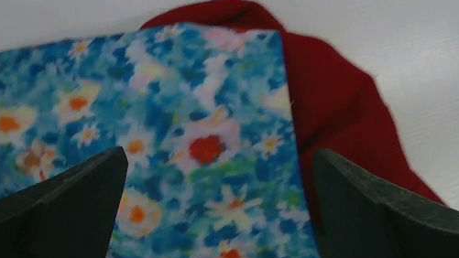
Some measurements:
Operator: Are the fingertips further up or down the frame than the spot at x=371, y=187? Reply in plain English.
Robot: The fingertips are further up in the frame.
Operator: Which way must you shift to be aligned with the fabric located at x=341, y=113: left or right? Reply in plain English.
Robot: To reach the fabric located at x=341, y=113, the hand has to go right.
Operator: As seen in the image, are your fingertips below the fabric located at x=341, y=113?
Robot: Yes.
